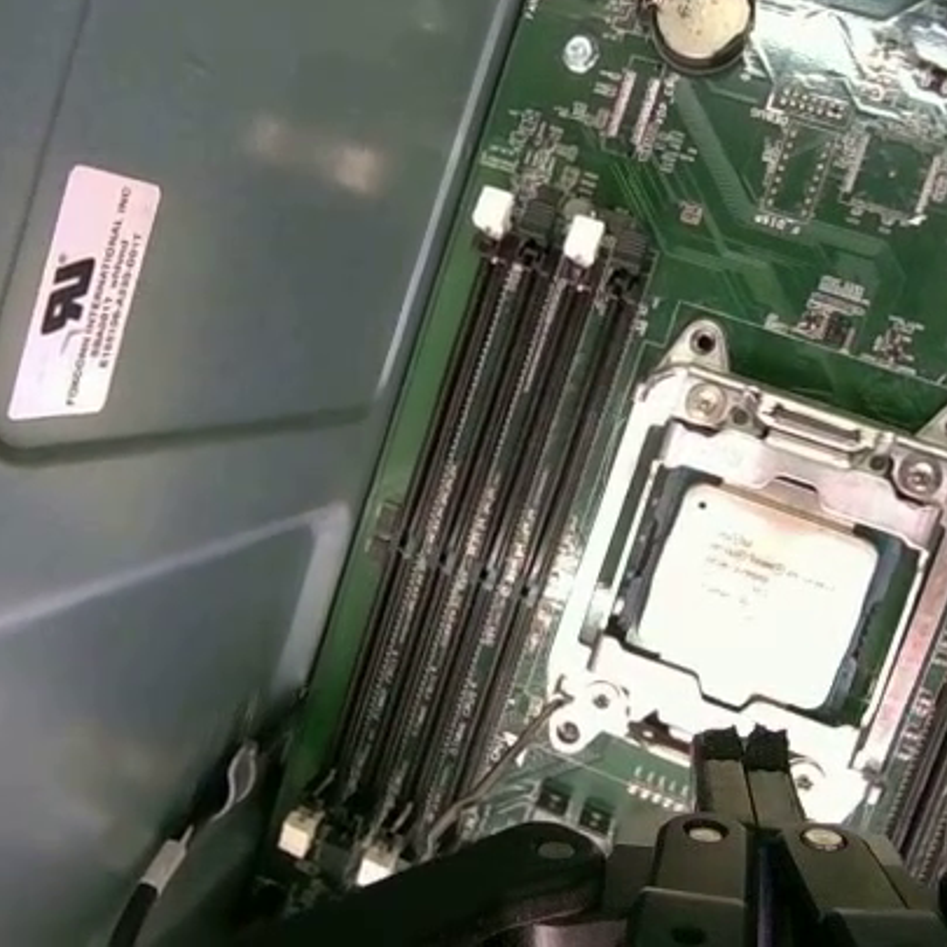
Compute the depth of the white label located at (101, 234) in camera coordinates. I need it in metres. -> roughly 0.11 m
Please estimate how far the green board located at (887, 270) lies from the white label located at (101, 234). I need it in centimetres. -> roughly 15 cm
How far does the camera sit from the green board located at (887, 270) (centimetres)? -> roughly 19 cm
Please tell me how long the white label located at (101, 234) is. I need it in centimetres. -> roughly 3 cm
